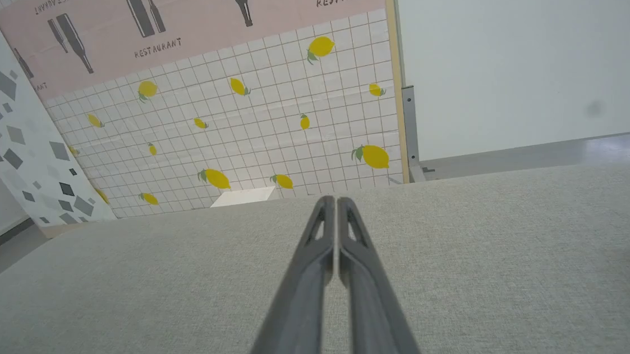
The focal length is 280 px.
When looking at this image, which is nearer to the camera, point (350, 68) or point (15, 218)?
point (350, 68)

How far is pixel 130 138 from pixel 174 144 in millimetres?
181

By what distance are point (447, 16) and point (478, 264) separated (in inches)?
34.70

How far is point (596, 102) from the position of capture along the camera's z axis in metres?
0.86

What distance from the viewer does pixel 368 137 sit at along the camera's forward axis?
0.88 metres

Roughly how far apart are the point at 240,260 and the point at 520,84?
41.11 inches

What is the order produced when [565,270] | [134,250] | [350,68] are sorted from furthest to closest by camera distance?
1. [350,68]
2. [134,250]
3. [565,270]

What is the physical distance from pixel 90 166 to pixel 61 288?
3.315 feet

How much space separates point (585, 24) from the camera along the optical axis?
0.78m

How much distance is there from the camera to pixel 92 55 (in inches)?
36.22

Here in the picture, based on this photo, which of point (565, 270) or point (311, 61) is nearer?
point (565, 270)

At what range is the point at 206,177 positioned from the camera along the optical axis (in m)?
1.08

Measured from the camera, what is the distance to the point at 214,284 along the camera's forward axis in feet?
0.97

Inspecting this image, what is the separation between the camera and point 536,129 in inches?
37.21

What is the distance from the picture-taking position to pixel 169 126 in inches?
39.48

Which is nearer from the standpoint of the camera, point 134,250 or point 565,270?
point 565,270

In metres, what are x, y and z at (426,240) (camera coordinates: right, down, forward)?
(0.116, 0.067, 0.284)

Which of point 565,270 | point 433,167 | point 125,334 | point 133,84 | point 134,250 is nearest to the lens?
point 565,270

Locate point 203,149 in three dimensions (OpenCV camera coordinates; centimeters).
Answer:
(-40.8, -9.9, 102.4)

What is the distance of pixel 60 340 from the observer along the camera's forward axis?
0.906 ft

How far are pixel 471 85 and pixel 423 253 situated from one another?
2.858 feet

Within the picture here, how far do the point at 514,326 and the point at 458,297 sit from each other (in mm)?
41

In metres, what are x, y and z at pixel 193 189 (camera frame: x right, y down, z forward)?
(-0.488, 0.051, 1.124)
